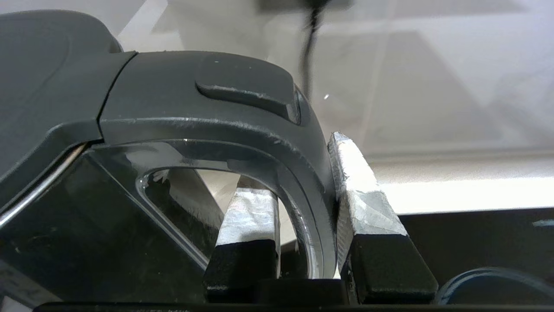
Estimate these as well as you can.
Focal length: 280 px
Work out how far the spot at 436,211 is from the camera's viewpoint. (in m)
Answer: 0.406
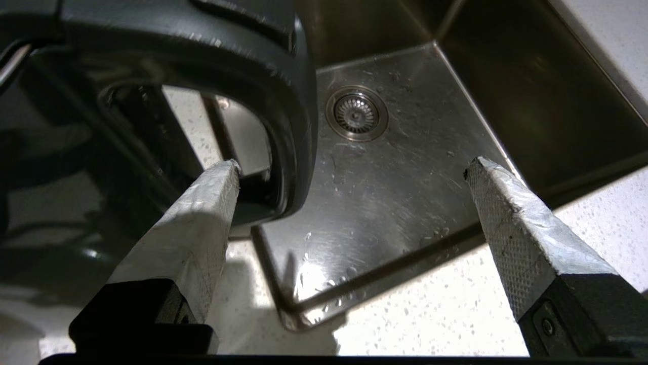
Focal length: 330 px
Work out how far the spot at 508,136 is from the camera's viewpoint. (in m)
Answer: 0.584
